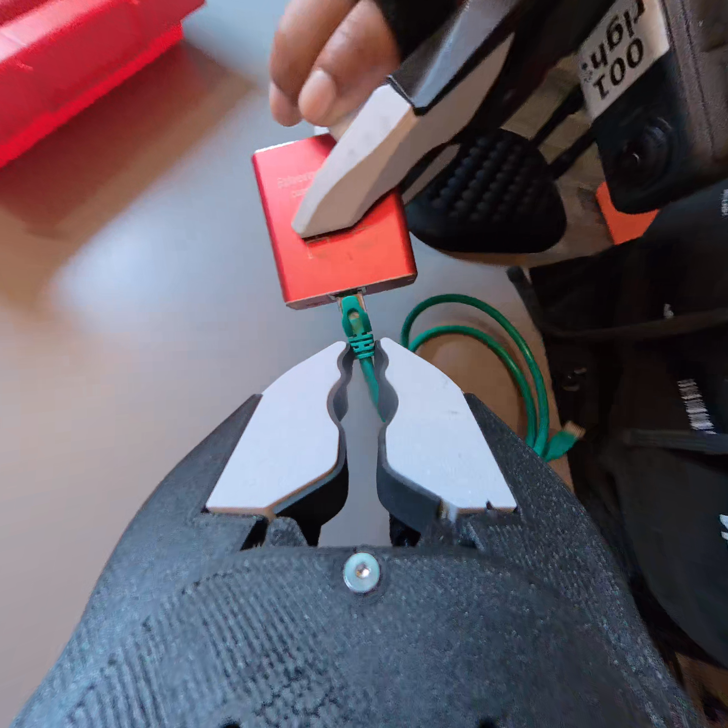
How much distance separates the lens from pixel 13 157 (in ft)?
0.58

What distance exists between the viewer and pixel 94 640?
0.04 metres

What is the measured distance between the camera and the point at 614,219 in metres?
1.55

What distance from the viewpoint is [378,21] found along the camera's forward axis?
0.09 metres

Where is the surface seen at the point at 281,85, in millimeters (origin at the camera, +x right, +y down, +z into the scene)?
(-30, -102, 112)

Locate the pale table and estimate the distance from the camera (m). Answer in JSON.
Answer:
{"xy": [137, 354], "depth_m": 0.173}

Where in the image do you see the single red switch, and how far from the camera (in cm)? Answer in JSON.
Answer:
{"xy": [346, 259], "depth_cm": 12.5}

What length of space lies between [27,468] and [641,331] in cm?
36.4

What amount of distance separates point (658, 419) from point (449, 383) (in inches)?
8.20

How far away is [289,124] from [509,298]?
0.718 feet

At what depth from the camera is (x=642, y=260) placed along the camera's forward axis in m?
0.24

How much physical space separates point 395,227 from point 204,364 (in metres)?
0.13

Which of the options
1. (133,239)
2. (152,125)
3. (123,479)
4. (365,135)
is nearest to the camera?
(365,135)

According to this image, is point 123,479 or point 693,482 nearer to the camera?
point 123,479

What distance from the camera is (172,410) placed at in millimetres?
171

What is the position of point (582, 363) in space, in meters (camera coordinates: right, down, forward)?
(0.176, -0.001, 0.246)

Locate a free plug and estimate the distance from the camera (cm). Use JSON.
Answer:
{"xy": [561, 441], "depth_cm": 23.0}

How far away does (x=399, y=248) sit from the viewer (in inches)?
4.88

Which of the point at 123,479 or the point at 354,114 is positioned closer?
the point at 354,114

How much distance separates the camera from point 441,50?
0.09 metres
